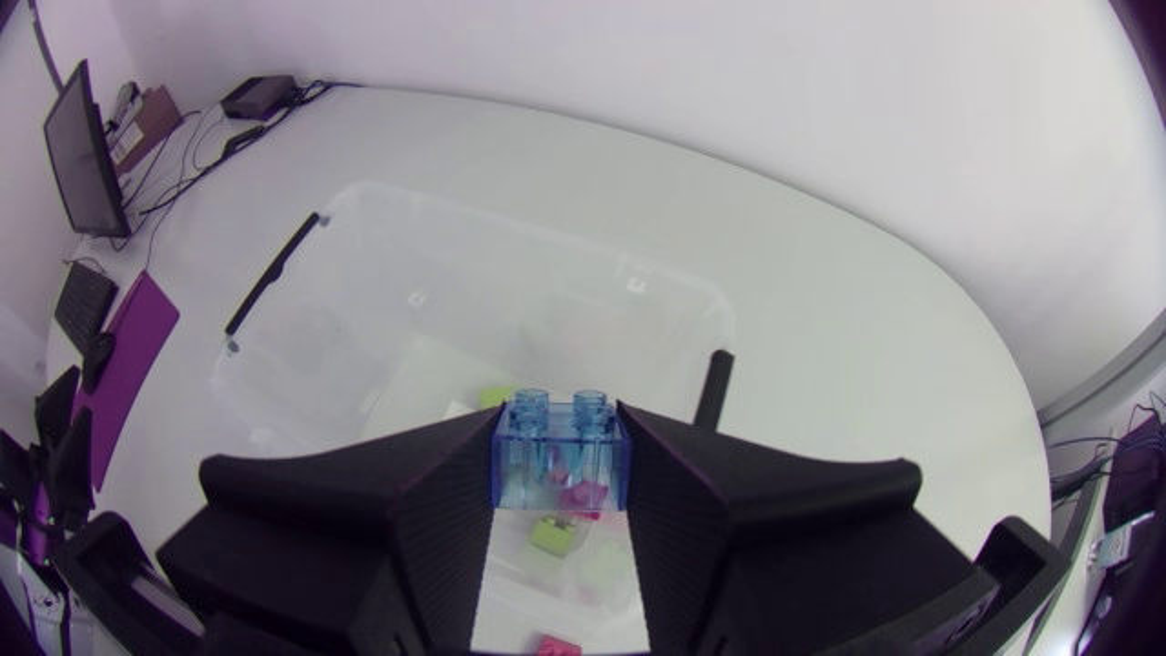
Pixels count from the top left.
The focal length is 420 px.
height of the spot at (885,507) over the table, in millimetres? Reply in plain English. Measured up from the table, the spot at (885,507) is at 314 millimetres.
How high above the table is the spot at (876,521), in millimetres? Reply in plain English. Measured up from the table, the spot at (876,521) is at 313 millimetres.
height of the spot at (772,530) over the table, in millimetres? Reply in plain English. The spot at (772,530) is 314 millimetres above the table.
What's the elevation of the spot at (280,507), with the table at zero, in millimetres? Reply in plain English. The spot at (280,507) is 317 millimetres above the table.
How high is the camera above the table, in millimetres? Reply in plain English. The camera is 360 millimetres above the table.
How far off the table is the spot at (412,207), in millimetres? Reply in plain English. The spot at (412,207) is 169 millimetres above the table.
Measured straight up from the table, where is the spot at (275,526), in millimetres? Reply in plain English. The spot at (275,526) is 315 millimetres above the table.
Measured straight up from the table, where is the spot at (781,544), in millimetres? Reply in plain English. Relative to the table, the height of the spot at (781,544) is 312 millimetres.
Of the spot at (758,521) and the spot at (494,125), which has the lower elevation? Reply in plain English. Of the spot at (758,521) and the spot at (494,125), the spot at (494,125) is lower.
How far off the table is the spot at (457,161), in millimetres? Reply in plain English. Measured up from the table, the spot at (457,161) is at 0 millimetres.
